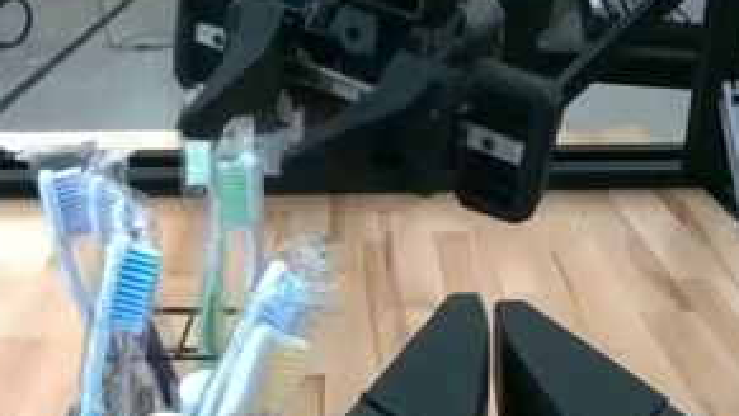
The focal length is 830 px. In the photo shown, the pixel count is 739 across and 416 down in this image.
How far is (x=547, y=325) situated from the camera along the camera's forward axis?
0.309 ft

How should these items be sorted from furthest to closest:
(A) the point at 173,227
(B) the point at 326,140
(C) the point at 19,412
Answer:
1. (A) the point at 173,227
2. (C) the point at 19,412
3. (B) the point at 326,140

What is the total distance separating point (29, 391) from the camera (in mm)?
472

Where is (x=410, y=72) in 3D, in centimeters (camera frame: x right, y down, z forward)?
(1.6, -5.3, 31.9)

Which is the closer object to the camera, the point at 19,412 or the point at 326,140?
the point at 326,140

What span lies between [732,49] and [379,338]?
16.05 inches

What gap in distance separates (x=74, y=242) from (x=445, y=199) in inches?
17.06

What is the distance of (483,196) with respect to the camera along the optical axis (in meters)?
0.34

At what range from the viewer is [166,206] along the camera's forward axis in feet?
2.24

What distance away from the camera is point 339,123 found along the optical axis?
1.026 ft

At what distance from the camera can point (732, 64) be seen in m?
0.69

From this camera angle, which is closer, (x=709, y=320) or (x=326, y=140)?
(x=326, y=140)

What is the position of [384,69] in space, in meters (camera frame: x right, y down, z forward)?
(0.006, -0.055, 0.327)

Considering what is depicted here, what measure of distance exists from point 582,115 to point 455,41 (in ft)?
1.78

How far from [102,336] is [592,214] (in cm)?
50.0

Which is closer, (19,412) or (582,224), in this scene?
(19,412)

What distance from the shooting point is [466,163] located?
1.118ft

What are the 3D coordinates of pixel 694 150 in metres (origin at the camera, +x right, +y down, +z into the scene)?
(0.291, -0.051, 0.718)

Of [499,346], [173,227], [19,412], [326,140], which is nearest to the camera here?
[499,346]

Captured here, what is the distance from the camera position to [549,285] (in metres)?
0.58

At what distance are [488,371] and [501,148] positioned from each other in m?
0.25

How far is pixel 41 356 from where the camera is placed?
50.1cm

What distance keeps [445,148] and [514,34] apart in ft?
2.16
